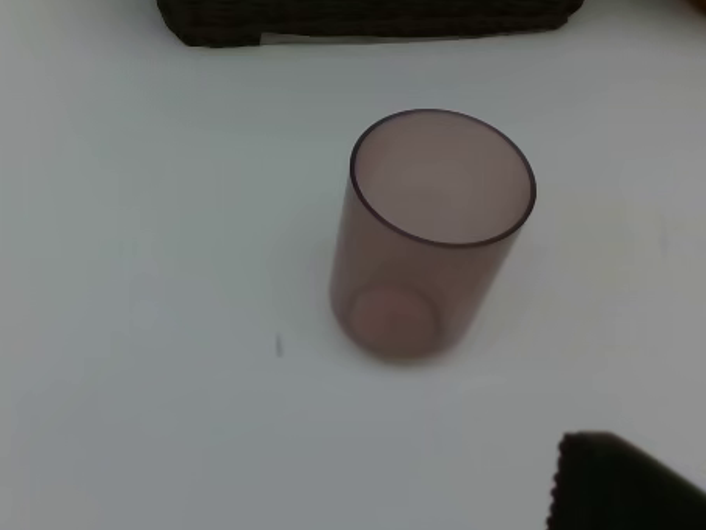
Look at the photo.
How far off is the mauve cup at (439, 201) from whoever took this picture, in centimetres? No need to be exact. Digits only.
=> 39
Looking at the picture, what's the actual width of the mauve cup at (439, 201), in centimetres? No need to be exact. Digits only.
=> 6
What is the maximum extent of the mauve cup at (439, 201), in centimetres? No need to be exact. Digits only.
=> 10
